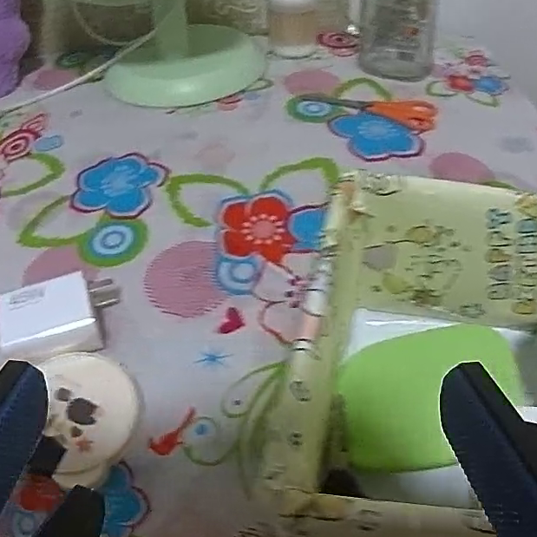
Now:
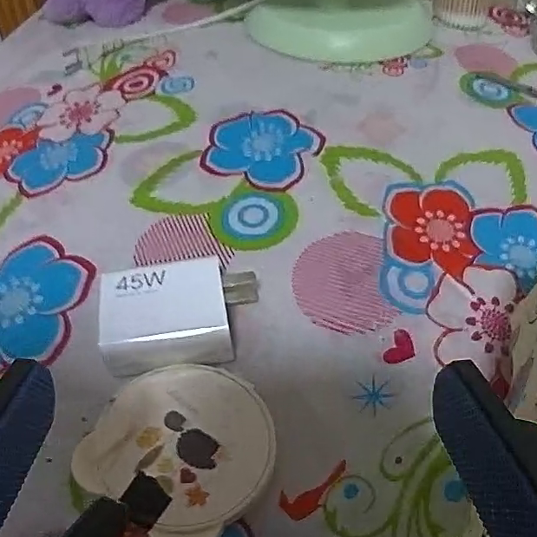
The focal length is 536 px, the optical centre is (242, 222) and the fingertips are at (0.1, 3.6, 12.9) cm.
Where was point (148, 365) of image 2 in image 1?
[40, 358]
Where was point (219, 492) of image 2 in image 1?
[100, 440]
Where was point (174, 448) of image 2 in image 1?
[65, 413]
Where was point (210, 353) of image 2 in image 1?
[84, 343]
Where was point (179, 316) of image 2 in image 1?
[56, 317]
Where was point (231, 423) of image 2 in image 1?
[104, 390]
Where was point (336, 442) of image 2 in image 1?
[186, 394]
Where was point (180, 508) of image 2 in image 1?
[73, 455]
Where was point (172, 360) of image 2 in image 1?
[56, 351]
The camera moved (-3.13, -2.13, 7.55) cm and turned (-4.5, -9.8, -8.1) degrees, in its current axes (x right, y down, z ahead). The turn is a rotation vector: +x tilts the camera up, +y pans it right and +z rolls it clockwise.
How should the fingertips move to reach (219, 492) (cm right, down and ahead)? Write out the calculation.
Match in image 1: (100, 440)
Lens distortion: large, but it has little effect on this depth
Without the rotation = (100, 440) rotated by (4.5, 9.8, 8.1) degrees = (173, 372)
Disparity in y = 372 - 492 = -120 px
Pixels from centre = 372 - 222 = 150 px
Depth = (focal length · move down - pixels from centre · move ahead) / disparity = (536 · (-2.13) - 150 · 7.55) / (-120) = (-1141.68 - 1132.5) / (-120) = -2274.18 / (-120) = 19.0 cm
Right of the camera ≈ -0.9 cm
Down from the camera ≈ 10.6 cm
From the fingertips = (right, down, depth) - fingertips = (-0.9, 10.6, 19.0) - (0.1, 3.6, 12.9) = (-1.0, 7.0, 6.1) cm
Between the fingers? no
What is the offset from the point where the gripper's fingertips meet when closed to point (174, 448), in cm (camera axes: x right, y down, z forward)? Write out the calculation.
Match in image 1: (65, 413)
Lens distortion: large, but it has little effect on this depth
Without the rotation = (65, 413) rotated by (4.5, 9.8, 8.1) degrees = (144, 341)
Disparity in y = 341 - 448 = -107 px
Pixels from centre = 341 - 222 = 119 px
Depth = (focal length · move down - pixels from centre · move ahead) / disparity = (536 · (-2.13) - 119 · 7.55) / (-107) = (-1141.68 - 898.45) / (-107) = -2040.13 / (-107) = 19.1 cm
Right of the camera ≈ -2.6 cm
Down from the camera ≈ 8.6 cm
From the fingertips = (right, down, depth) - fingertips = (-2.6, 8.6, 19.1) - (0.1, 3.6, 12.9) = (-2.7, 5.0, 6.2) cm
Between the fingers? no
